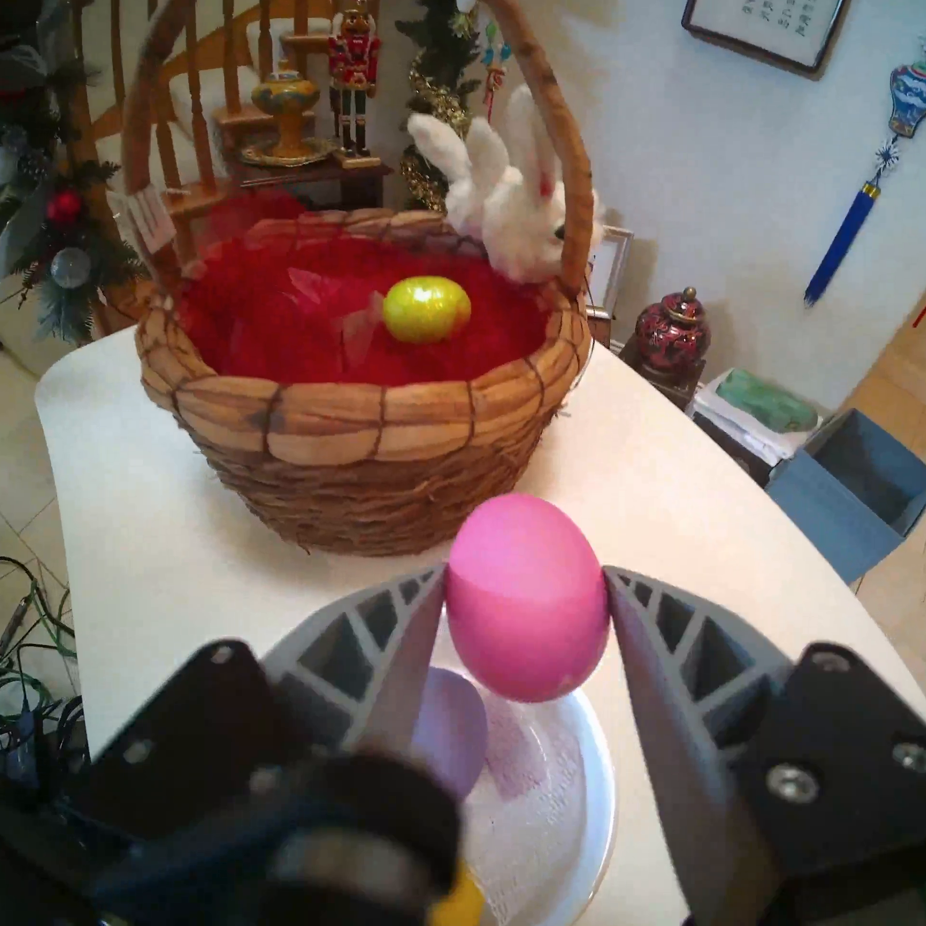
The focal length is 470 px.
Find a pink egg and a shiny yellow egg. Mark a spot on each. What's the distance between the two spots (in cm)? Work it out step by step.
Pink egg: at (527, 587), depth ~ 10.1 cm
Shiny yellow egg: at (425, 307), depth ~ 22.5 cm
Difference in the image plane ~ 11.0 cm
Depth difference = 22.5 - 10.1 = 12.4 cm
Total distance = sqrt(difference in the image plane**2 + depth difference**2) = sqrt(11.0**2 + 12.4**2) = 16.6 cm
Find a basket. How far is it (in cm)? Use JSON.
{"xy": [348, 468], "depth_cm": 18.7}
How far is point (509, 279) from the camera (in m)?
0.28
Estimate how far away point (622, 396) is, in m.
0.41
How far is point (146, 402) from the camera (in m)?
0.32
